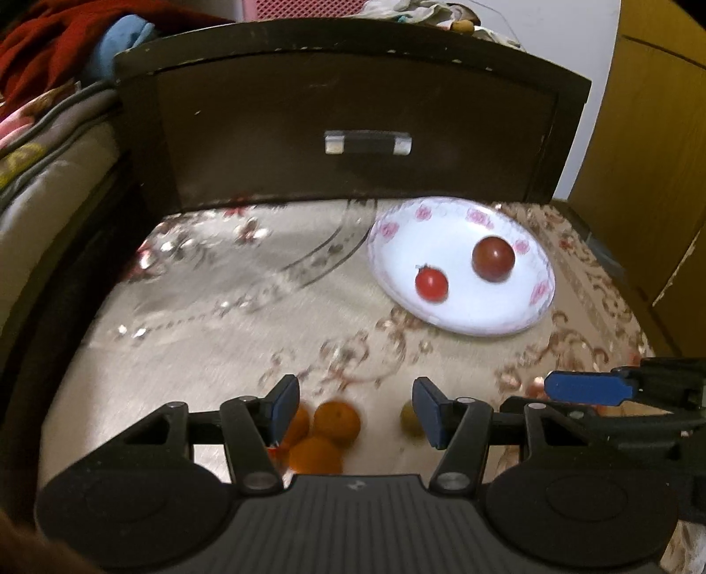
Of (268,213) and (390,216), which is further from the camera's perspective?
(268,213)

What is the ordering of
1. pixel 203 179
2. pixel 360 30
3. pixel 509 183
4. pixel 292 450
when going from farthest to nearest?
1. pixel 509 183
2. pixel 203 179
3. pixel 360 30
4. pixel 292 450

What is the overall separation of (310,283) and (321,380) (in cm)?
9.9

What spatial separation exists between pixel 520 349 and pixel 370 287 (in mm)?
146

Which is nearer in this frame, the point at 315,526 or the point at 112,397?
the point at 315,526

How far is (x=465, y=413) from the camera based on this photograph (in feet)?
0.298

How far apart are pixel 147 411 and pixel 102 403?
44 millimetres

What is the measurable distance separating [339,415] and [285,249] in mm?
190

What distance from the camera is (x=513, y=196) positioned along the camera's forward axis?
385mm

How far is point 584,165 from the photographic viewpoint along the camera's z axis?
0.732 meters

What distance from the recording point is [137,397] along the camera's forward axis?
20.6 centimetres

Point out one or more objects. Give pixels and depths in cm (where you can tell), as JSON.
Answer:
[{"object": "flowered plate", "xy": [463, 317]}, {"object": "worktop", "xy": [197, 317], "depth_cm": 26.3}]

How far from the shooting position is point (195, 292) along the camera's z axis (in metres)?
0.281

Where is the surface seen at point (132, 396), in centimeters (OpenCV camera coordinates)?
(-17.2, 7.0, 20.5)

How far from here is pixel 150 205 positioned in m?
0.335

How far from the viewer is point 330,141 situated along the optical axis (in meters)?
0.301

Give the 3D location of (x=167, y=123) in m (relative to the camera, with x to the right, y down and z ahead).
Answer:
(-0.200, -0.195, 0.269)

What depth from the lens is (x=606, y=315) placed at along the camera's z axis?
0.921 feet
